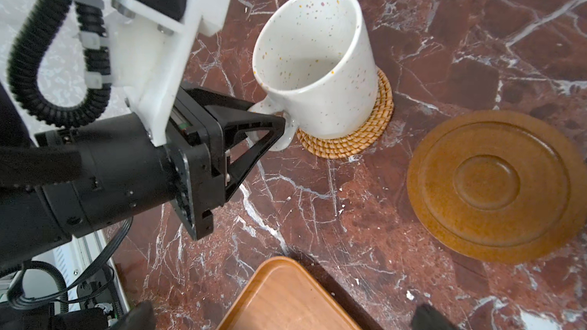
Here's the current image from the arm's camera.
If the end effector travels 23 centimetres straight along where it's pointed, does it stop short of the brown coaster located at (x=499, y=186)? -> no
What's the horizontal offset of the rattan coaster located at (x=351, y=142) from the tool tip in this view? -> 7.5 centimetres to the right
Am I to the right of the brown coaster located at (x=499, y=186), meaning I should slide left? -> no
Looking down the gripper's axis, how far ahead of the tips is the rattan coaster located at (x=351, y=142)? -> ~17.9 centimetres
